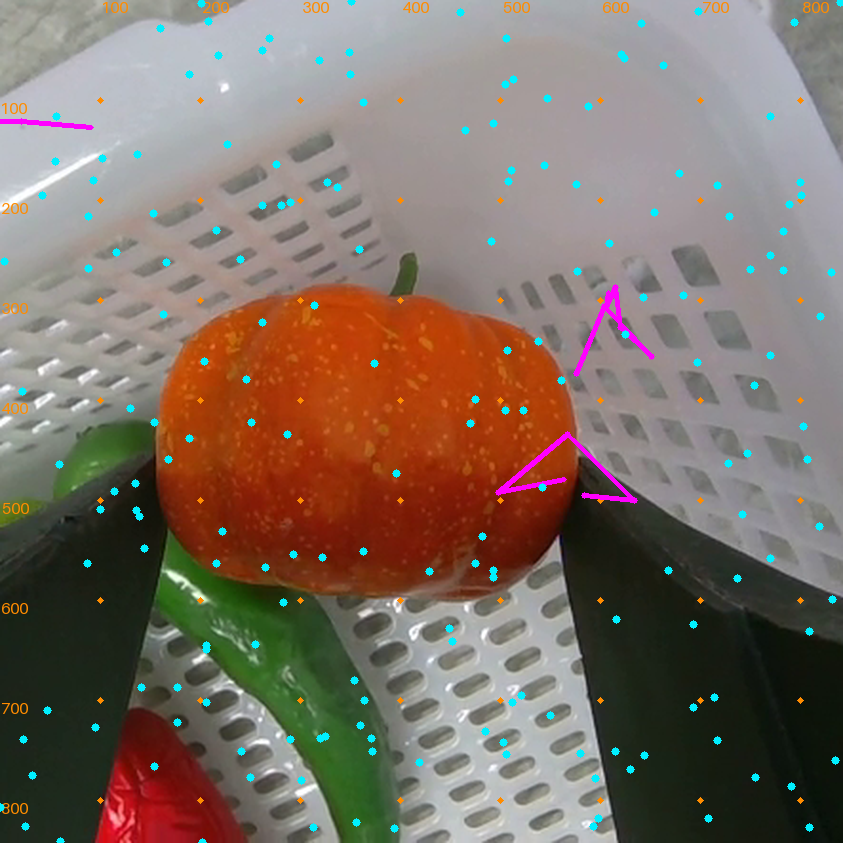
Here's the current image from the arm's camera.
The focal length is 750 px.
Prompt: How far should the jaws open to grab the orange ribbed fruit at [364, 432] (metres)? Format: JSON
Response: {"estimate_m": 0.047}

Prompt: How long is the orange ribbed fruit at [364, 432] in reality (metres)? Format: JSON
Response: {"estimate_m": 0.067}

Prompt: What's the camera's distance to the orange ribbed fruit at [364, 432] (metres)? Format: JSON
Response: {"estimate_m": 0.105}

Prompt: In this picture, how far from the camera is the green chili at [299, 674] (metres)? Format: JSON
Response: {"estimate_m": 0.172}

